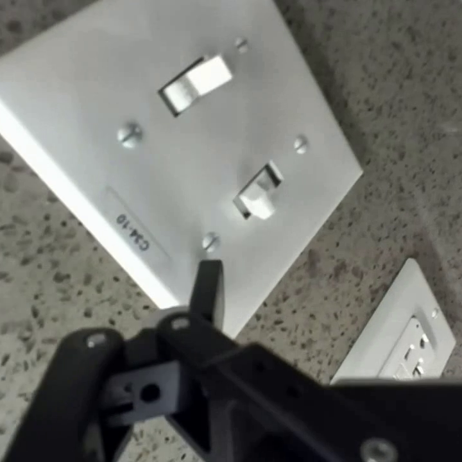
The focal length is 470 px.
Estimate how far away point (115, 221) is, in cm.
14.2
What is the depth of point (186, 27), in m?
0.160
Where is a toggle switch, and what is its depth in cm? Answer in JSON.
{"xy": [206, 74], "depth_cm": 15.6}
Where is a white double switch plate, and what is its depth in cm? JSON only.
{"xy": [155, 103], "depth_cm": 15.2}
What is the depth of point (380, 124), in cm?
23.8
